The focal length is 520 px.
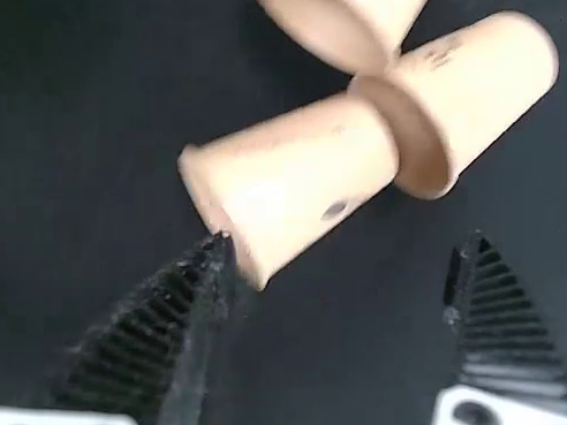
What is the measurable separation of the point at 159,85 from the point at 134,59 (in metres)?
0.017

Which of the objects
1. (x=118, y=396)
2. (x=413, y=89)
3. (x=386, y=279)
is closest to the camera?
(x=118, y=396)

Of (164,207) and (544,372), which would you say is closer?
(544,372)

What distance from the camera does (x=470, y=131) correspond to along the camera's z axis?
0.767 feet

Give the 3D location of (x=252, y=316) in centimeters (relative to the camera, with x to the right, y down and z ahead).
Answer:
(-1.9, 6.3, 32.3)

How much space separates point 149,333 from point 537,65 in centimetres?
23.2

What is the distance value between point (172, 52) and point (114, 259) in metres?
0.111

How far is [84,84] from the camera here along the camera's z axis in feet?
0.773

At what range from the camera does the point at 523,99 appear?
0.833ft

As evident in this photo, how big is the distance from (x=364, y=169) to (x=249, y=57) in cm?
8.2

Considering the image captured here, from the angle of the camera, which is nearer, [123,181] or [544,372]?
[544,372]

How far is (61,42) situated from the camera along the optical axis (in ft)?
0.739

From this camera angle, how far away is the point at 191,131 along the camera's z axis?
26.4 cm

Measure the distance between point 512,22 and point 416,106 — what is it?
0.074 metres

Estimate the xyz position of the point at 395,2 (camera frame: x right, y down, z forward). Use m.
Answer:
(0.043, -0.080, 0.196)

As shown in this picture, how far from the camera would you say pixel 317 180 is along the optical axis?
228 millimetres

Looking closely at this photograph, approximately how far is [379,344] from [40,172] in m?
0.249

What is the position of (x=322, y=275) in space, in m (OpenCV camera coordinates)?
(0.024, 0.040, 0.331)

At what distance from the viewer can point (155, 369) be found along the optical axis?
0.302 feet

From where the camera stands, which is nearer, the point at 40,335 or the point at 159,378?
the point at 159,378

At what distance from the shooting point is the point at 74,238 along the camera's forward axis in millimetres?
263

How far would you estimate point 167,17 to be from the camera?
0.780 feet

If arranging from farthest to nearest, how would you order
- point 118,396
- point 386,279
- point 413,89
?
point 386,279, point 413,89, point 118,396
